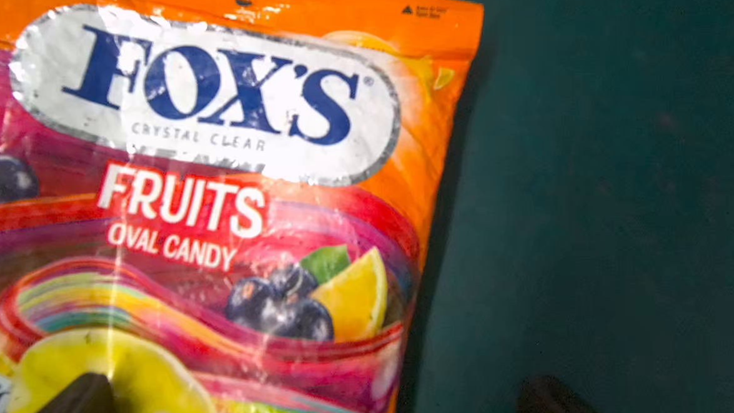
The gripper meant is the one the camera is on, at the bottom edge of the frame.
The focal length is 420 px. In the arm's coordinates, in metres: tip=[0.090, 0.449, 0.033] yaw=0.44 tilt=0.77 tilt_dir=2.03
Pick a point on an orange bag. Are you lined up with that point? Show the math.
Orange bag: at (164, 221)
Where the gripper would land if lowered straight down: (307, 402)
Error right in the image: about -0.034 m
Error up in the image: about 0.037 m
Image right, in the arm's axes = (cos(yaw), sin(yaw)) = (cos(0.44), sin(0.44)) = (0.905, 0.426)
Image up, in the arm's axes = (-sin(yaw), cos(yaw)) = (-0.426, 0.905)
Move = error right * image right + error up * image up = -0.034 * (0.905, 0.426) + 0.037 * (-0.426, 0.905) = (-0.047, 0.019) m
Target = tip + move = (0.090, 0.449) + (-0.047, 0.019) = (0.043, 0.468) m
Distance to move = sqrt((-0.047)^2 + 0.019^2) = 0.051 m
Lined up (within 0.02 m)? 0.051 >= 0.02, so no
